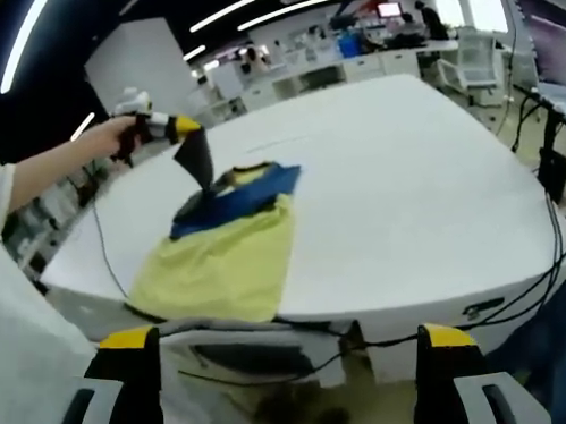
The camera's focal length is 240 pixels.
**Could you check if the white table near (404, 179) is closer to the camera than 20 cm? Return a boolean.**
false

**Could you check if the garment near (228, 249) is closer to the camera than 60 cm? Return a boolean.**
true

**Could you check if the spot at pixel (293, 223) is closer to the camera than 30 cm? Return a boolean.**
false

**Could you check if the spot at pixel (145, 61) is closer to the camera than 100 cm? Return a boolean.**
false

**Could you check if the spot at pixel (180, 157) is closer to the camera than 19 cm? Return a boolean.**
false

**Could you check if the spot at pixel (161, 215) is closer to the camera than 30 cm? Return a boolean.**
false

